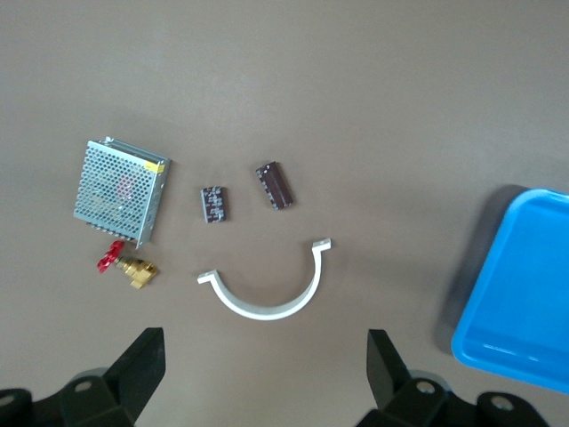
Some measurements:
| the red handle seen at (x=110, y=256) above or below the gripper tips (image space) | above |
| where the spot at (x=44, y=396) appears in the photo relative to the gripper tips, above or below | below |
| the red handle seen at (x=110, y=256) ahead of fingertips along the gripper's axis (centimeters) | 31.9 |
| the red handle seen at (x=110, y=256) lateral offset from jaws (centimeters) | 24.0 left |
